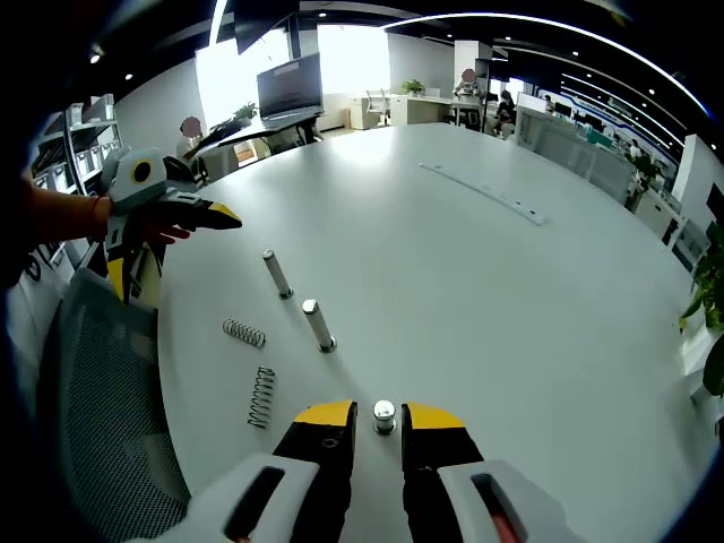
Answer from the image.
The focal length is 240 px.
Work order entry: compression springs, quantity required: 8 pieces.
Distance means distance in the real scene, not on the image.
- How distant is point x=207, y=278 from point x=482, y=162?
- around 65.5 cm
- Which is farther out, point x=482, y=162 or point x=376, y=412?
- point x=482, y=162
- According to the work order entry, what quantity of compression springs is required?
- The work order requires 8 pieces.
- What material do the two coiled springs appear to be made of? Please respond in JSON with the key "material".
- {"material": "metal"}
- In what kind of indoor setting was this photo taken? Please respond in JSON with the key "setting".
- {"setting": "office or workshop"}
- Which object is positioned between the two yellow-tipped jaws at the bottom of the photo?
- A small metal pin is positioned between the two yellow-tipped jaws.
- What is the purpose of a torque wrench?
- A torque wrench is used to tighten a fastener to a specified torque.
